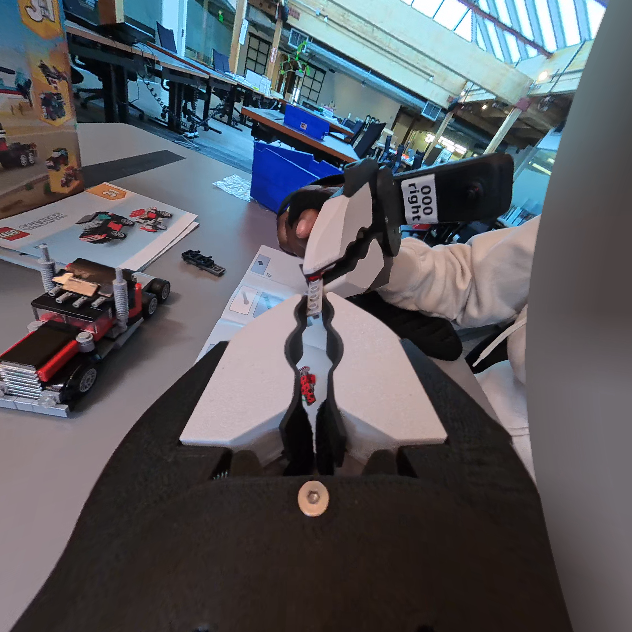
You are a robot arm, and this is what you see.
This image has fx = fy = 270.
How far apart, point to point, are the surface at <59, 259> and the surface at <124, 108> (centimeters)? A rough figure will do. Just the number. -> 341
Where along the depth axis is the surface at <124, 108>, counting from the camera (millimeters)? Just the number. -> 2541
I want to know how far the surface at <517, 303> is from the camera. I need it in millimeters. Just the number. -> 362
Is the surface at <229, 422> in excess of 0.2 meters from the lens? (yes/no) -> No
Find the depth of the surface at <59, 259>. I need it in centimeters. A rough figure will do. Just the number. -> 24
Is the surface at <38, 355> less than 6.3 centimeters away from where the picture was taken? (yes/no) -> No
